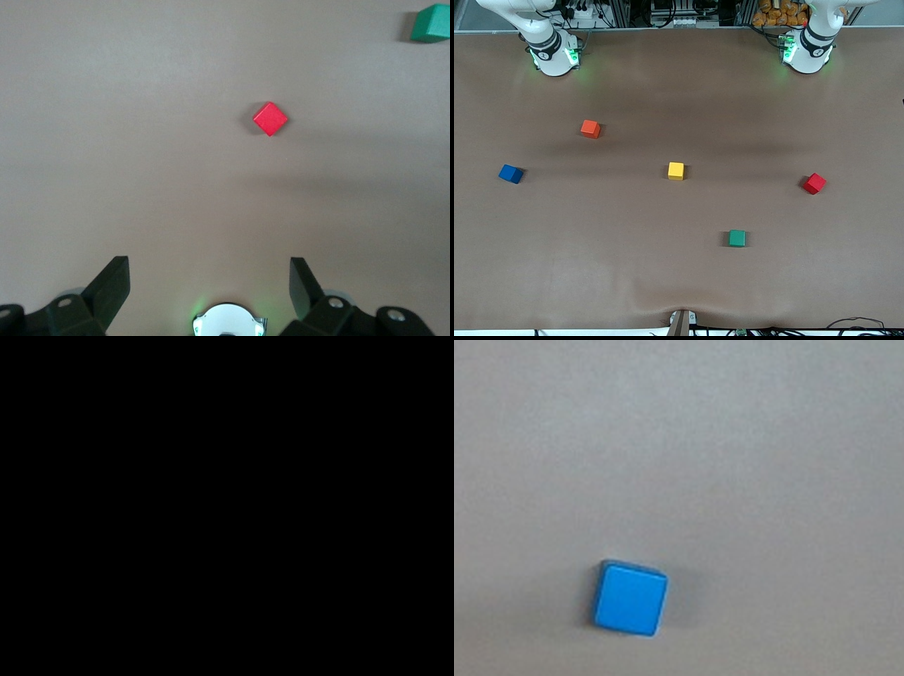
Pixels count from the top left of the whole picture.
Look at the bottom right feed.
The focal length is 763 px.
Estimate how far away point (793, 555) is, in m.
0.644
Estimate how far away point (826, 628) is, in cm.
65.5
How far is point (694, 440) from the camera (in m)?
0.627
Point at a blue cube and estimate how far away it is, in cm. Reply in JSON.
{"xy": [628, 598], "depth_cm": 60.0}
